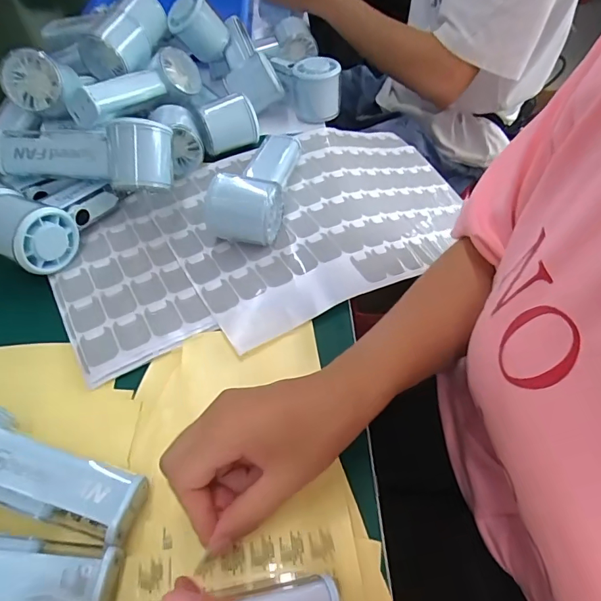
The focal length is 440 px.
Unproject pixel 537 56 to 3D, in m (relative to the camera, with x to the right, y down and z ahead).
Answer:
(0.341, -0.351, 0.632)

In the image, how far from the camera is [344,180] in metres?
0.48

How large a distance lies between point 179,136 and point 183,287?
0.567 feet

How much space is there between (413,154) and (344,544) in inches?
19.21

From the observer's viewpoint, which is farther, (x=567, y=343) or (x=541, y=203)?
(x=541, y=203)

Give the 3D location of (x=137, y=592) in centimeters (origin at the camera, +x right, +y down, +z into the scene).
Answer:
(-9.0, 16.1, 24.2)

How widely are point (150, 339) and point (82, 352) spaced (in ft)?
0.17

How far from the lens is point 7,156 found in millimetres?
401

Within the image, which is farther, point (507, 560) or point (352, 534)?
point (507, 560)

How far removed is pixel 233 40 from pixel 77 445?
1.679 ft

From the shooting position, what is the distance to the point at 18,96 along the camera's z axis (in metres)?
0.43

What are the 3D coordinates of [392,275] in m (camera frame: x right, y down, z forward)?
(0.085, -0.023, 0.406)

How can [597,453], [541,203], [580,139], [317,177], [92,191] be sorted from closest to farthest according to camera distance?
1. [597,453]
2. [580,139]
3. [541,203]
4. [92,191]
5. [317,177]

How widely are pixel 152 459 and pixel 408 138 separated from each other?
2.201 ft

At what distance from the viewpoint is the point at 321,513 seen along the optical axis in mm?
266

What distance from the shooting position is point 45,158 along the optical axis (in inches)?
15.86

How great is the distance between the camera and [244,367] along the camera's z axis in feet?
1.12

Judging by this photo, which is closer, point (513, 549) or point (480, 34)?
point (513, 549)

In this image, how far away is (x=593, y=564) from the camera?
19.3 centimetres

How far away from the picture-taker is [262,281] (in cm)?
38.4

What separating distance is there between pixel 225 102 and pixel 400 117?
40.9 centimetres

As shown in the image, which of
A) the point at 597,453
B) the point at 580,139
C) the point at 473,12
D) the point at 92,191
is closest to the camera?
the point at 597,453

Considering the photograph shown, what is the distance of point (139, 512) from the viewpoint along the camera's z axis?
0.27 m
